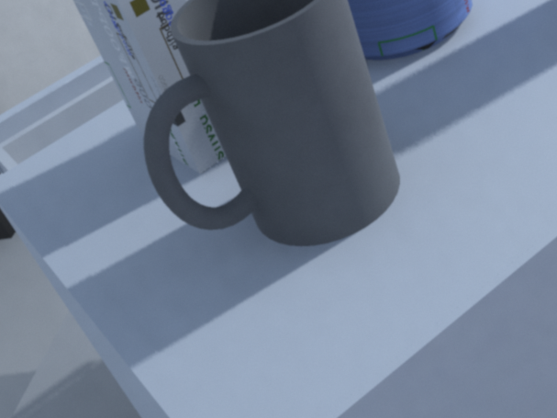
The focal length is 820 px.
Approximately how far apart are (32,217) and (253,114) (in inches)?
7.58

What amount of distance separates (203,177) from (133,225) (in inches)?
1.76

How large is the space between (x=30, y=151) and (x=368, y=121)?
0.37m

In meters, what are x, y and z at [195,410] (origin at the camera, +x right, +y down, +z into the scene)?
(-0.031, 0.075, 0.307)

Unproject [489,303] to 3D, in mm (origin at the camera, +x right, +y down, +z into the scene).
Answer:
(79, 35, 308)

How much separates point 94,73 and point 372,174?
0.36 meters

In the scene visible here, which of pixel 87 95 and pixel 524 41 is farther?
pixel 87 95

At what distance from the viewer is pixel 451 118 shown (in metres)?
0.40

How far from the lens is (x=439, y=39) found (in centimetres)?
45.5

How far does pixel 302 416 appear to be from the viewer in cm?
28.9

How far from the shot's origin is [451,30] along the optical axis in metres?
0.46

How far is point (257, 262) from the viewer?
1.193ft

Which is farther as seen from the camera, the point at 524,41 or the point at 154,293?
the point at 524,41

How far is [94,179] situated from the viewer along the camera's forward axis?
1.540 ft

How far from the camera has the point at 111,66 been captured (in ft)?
1.48

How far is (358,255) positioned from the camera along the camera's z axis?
34.5 centimetres

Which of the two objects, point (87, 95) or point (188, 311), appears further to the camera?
point (87, 95)
